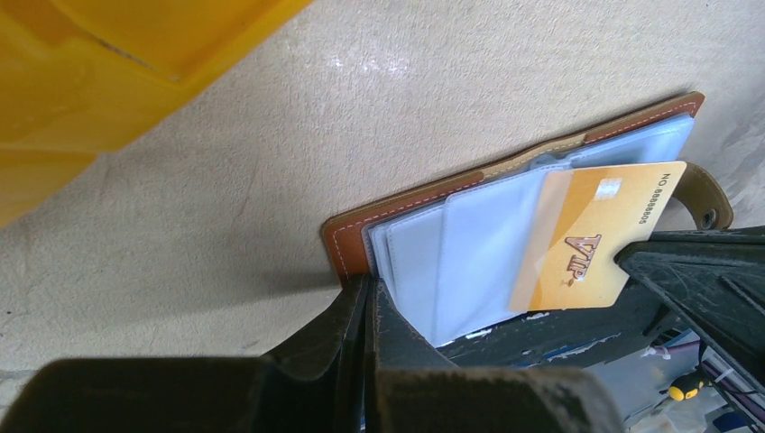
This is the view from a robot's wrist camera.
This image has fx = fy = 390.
Would a coin placed midway between the wallet at pixel column 445, row 259 and the tan credit card at pixel column 603, row 202 be on the right of the tan credit card at pixel column 603, row 202 in the photo?

no

Asked which side of the wallet at pixel column 445, row 259 the tan credit card at pixel column 603, row 202 is on, which answer would be the truth, right or left?

right

